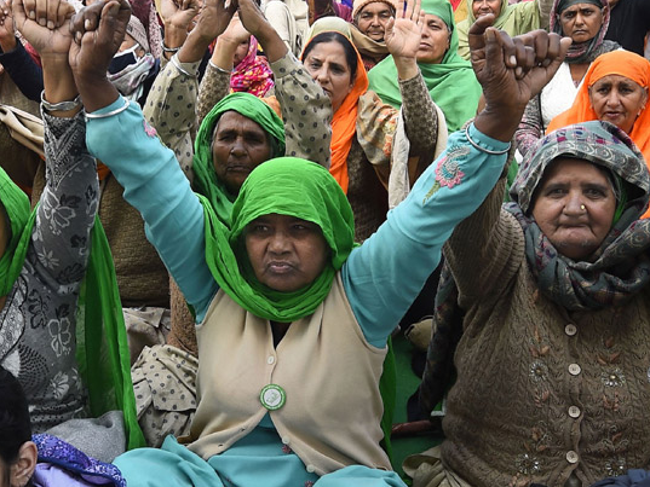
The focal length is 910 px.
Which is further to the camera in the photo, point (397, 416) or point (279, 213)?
point (397, 416)

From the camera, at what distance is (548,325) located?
8.26 ft

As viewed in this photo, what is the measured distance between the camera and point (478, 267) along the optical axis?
2.47 metres

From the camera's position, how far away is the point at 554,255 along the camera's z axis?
8.06 ft

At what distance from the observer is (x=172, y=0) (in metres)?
4.87

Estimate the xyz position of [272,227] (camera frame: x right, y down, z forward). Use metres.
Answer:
(-0.14, -0.04, 2.33)

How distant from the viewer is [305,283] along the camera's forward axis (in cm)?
235

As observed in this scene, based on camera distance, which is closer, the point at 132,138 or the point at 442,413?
the point at 132,138

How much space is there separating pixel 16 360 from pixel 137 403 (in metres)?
0.47

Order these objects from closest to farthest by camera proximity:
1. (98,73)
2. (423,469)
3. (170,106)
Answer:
(98,73), (423,469), (170,106)

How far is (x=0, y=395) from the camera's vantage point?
5.37 feet

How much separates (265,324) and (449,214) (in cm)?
55

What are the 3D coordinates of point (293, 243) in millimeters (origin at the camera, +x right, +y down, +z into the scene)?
(-83, 0, 2313)

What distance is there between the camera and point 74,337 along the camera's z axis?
2451mm

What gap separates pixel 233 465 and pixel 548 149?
3.83 ft

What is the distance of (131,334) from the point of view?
10.4ft

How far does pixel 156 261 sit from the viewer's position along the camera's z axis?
3.40 metres

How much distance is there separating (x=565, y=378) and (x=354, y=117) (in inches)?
72.8

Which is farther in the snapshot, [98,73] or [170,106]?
[170,106]

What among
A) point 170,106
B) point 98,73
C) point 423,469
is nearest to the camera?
point 98,73

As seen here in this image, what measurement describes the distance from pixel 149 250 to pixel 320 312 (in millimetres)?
1214

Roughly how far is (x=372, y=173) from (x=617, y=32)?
2.14 meters

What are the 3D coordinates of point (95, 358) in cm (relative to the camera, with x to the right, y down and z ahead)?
(-65, 33, 252)
